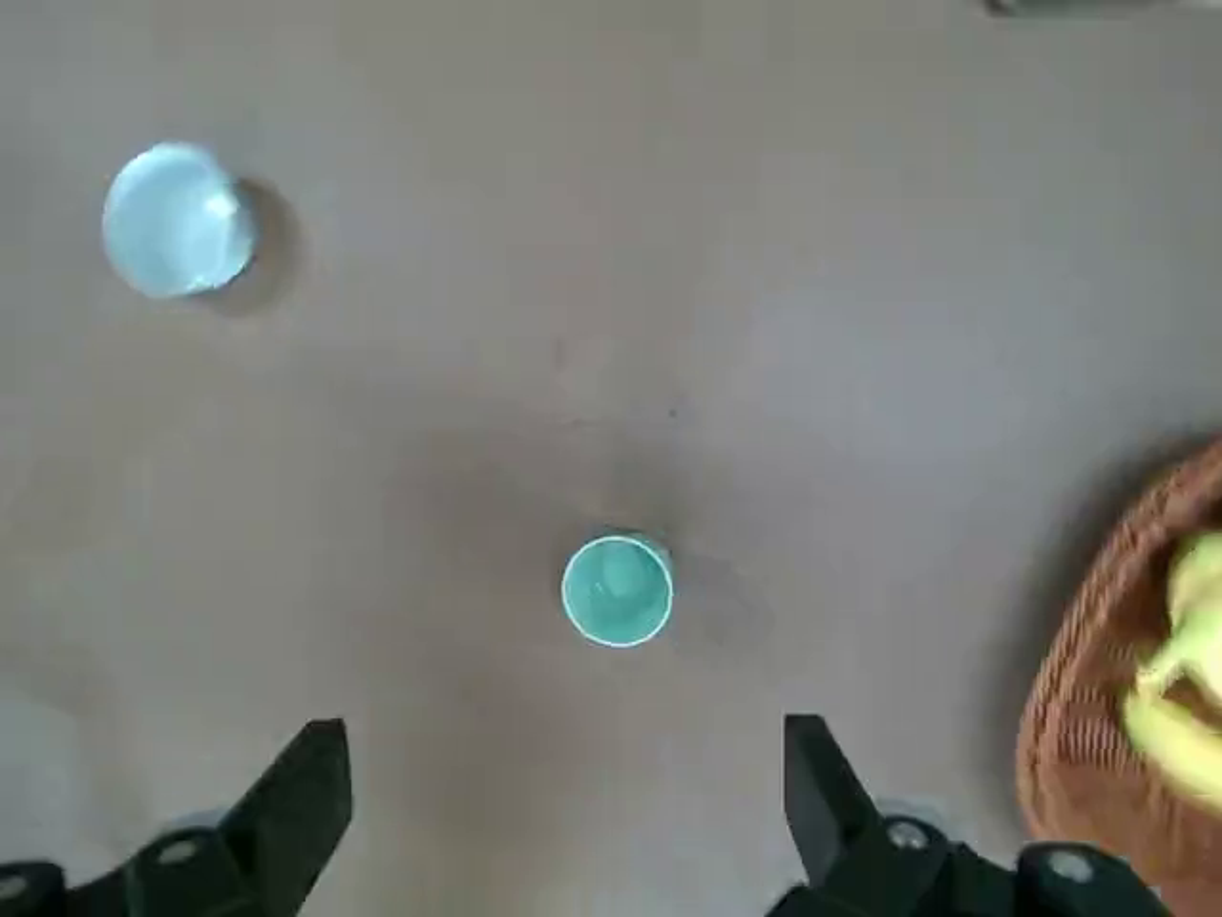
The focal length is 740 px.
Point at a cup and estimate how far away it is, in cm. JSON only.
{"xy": [615, 591], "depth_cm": 57.3}
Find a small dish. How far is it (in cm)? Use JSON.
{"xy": [176, 218], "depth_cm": 62.2}
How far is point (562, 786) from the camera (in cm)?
61.2
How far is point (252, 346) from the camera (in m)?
0.65
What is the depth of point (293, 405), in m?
0.64
